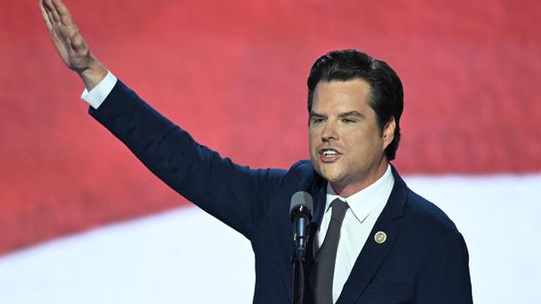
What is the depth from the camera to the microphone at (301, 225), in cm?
1098.2
